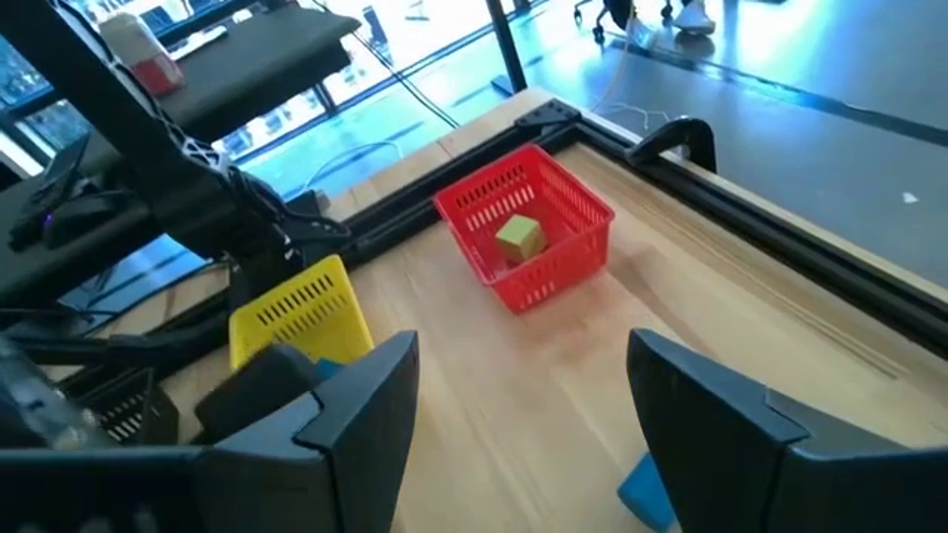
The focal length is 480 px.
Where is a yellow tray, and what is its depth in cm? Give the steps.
Location: (304, 316)
Edges: (230, 350), (357, 302)
Apparent size = sqrt((357 - 230)^2 + (350 - 302)^2) = 136 px
True size ≈ 12.0 cm
Distance = focal length * true size / apparent size = 480 * 12.0 / 136 = 42.4 cm
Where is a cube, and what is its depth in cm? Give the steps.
Location: (522, 239)
Edges: (500, 248), (539, 228)
Apparent size = sqrt((539 - 500)^2 + (248 - 228)^2) = 44 px
True size ≈ 4.0 cm
Distance = focal length * true size / apparent size = 480 * 4.0 / 44 = 43.6 cm
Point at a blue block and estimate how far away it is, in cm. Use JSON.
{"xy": [643, 495], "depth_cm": 24.7}
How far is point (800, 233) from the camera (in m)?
0.344
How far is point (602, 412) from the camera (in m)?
0.317
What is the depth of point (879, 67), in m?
1.857
